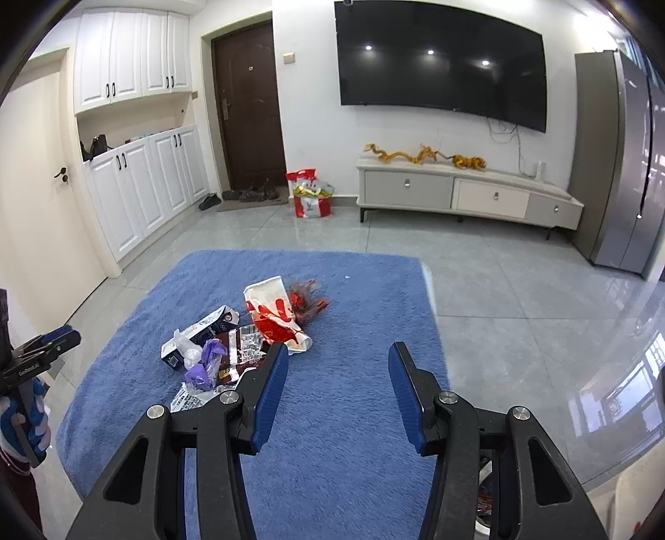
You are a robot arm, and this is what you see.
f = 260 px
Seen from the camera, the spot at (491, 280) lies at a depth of 1.17 m.
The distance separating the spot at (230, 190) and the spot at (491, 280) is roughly 2.74 m.
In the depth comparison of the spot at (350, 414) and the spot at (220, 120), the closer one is the spot at (350, 414).
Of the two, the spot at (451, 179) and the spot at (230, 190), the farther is the spot at (230, 190).
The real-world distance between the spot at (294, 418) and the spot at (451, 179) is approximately 1.65 m.
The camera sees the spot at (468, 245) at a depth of 1.45 m.
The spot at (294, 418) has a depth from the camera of 0.26 m.
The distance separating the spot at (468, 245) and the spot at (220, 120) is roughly 2.74 m.
